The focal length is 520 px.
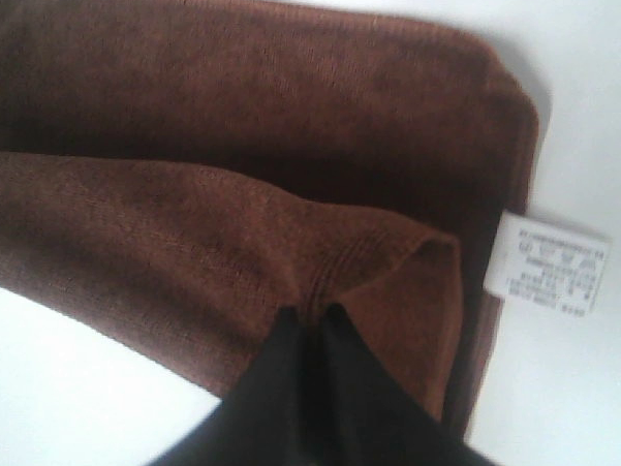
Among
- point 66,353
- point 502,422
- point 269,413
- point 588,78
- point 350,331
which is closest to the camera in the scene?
point 269,413

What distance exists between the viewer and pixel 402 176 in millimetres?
156

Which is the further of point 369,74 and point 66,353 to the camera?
point 66,353

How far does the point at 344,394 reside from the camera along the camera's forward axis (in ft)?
0.270

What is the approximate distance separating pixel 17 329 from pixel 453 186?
0.291 meters

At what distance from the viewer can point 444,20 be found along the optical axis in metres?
0.165

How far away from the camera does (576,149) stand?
0.154m

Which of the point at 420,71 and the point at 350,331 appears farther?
the point at 420,71

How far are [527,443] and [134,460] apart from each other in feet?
0.688

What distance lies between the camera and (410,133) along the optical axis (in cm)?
15.3

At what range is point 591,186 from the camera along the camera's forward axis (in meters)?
0.154

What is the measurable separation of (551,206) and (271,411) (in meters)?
0.120

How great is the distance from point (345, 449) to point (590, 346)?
130 mm

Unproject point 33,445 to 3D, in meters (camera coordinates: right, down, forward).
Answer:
(-0.178, 0.137, 0.341)

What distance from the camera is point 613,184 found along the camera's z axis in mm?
151

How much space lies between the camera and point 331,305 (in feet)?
0.380

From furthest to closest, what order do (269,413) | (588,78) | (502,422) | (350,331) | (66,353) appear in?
1. (66,353)
2. (502,422)
3. (588,78)
4. (350,331)
5. (269,413)

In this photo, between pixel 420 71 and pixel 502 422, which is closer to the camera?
pixel 420 71

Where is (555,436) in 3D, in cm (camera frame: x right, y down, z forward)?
(8.3, 6.9, 18.1)

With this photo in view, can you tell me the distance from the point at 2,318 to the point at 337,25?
0.292m

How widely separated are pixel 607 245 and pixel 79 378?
27.7 centimetres

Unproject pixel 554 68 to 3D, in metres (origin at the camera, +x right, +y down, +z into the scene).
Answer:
(0.072, -0.049, 0.153)

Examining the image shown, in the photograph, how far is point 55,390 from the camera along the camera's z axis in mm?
317
